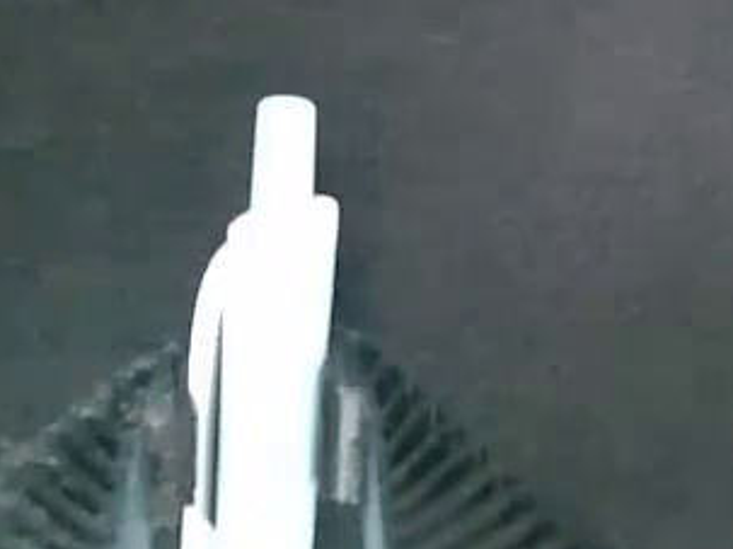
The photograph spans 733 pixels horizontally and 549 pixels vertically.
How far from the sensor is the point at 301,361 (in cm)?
12.6

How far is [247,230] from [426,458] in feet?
0.114

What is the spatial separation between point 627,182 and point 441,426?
0.037 m

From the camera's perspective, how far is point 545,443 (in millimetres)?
137

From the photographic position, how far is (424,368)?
5.24 inches

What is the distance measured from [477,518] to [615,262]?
42mm

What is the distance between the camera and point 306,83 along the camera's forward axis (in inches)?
4.77

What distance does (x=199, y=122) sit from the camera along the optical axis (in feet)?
0.399

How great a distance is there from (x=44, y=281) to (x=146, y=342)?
1.4 cm

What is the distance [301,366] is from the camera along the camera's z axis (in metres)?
0.126

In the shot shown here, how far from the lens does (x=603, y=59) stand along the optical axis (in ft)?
0.401

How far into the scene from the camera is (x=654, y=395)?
0.136 metres

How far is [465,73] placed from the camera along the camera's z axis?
122 mm

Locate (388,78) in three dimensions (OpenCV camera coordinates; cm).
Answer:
(0.2, -2.2, 12.2)

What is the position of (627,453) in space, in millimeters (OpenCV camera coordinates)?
(32, 22, 139)

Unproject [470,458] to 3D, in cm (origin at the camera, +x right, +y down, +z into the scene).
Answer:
(1.0, 1.8, 10.8)

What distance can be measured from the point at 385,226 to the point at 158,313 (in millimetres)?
29
